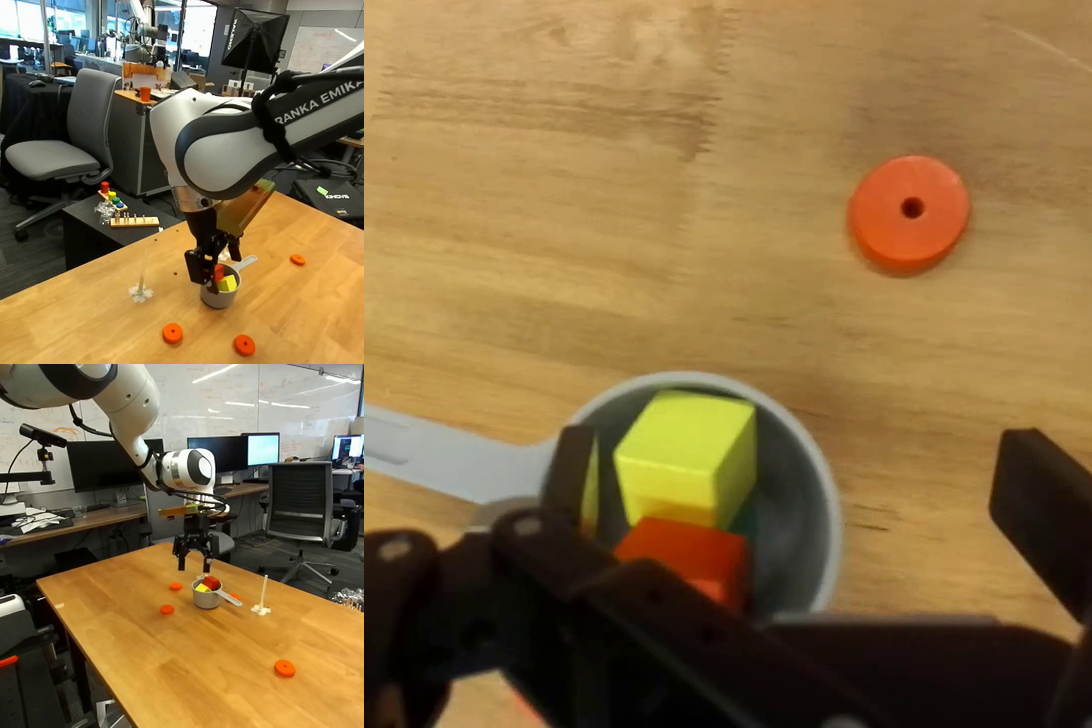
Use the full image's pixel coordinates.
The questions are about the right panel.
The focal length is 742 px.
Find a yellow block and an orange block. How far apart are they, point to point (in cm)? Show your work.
Yellow block: at (680, 444), depth: about 20.1 cm
Orange block: at (684, 543), depth: about 21.0 cm
Offset across the image: about 2.9 cm
Depth offset = 21.0 - 20.1 = 0.9 cm
Distance = sqrt(offset across the image^2 + depth offset^2) = sqrt(2.9^2 + 0.9^2) = 3.0 cm
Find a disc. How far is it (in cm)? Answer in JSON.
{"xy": [907, 214], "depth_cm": 24.7}
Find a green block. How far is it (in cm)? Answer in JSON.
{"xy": [747, 520], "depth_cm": 23.1}
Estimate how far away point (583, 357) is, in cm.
27.2
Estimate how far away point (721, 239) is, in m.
0.27
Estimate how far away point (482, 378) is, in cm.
27.8
